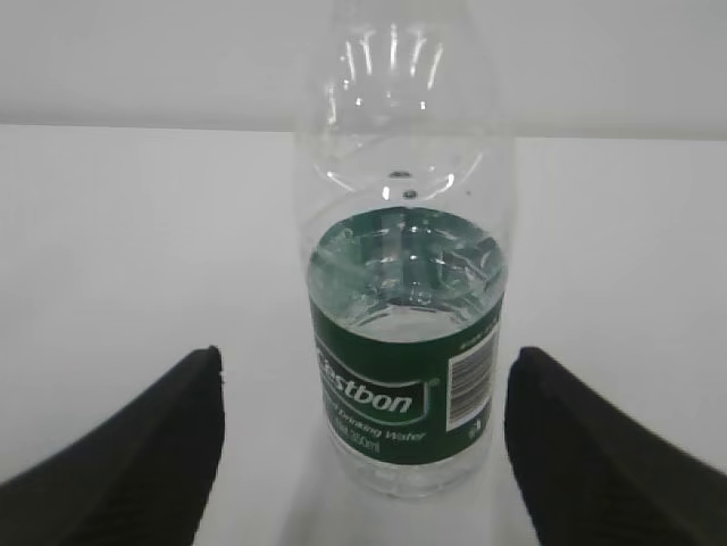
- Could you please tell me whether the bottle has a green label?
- Yes, it does.
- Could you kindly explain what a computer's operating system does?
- It manages the computer's hardware and lets other programs run on it.
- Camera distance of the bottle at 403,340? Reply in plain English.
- 14.1 centimetres or so.
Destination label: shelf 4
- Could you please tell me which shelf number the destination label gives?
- Shelf 4
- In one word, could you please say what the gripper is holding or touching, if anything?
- Nothing
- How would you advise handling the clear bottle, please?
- Please grip it gently around the sides and keep it upright, so it isn't crushed or spilled.
